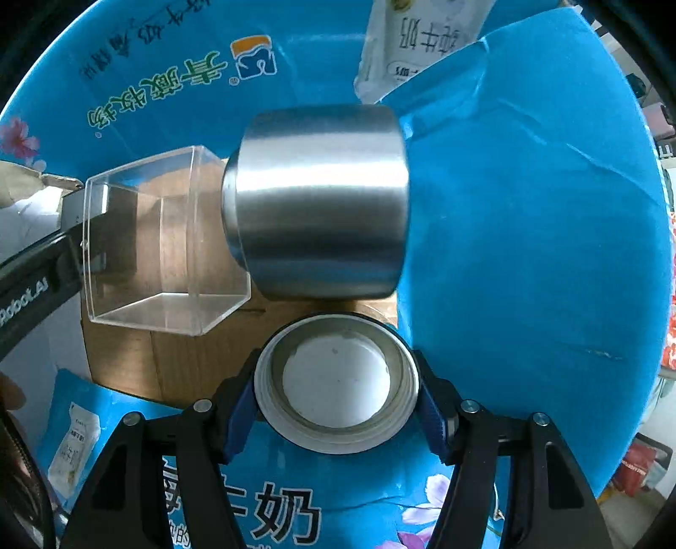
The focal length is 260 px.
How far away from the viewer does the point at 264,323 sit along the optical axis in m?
0.146

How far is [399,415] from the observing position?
9.0 cm

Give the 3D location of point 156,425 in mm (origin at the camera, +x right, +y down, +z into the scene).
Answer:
(-58, 45, 61)

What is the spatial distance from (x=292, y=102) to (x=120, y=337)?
195mm

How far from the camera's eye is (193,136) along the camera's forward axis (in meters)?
0.119

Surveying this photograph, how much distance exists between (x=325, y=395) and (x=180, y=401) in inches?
4.79

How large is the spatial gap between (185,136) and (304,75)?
0.261 ft

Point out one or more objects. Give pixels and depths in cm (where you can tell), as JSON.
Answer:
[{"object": "clear plastic box", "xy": [160, 240]}, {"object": "steel cup", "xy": [317, 202]}, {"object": "round metal lid", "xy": [335, 380], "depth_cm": 9.6}]

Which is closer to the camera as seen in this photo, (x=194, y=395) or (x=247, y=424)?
(x=247, y=424)

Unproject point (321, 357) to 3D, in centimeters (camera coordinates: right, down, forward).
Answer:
(-0.5, 2.7, 9.8)

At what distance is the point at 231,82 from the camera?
89 mm

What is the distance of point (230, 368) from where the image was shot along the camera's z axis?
0.485 ft

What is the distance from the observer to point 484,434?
5.6 cm

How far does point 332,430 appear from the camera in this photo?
93 millimetres

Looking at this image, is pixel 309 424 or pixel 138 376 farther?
pixel 138 376

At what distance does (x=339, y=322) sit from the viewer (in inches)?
3.90

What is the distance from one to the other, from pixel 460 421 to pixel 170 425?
92mm

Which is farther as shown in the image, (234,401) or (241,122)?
(241,122)
